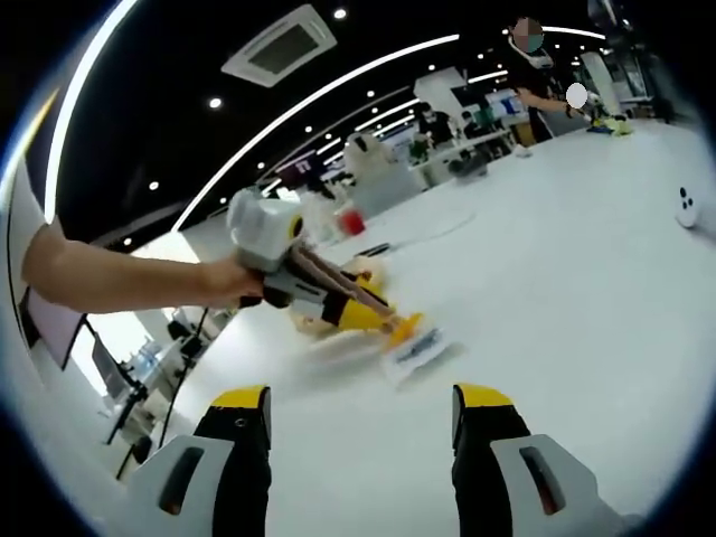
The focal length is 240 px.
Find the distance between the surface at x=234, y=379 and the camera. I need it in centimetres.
Approximately 40.3cm
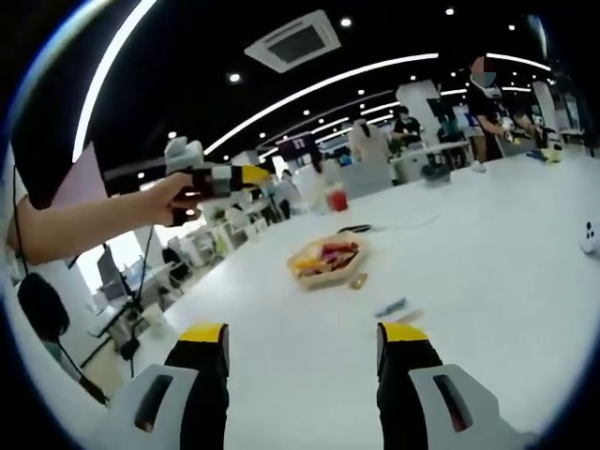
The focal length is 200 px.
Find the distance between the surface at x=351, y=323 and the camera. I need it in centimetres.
Approximately 27.9cm
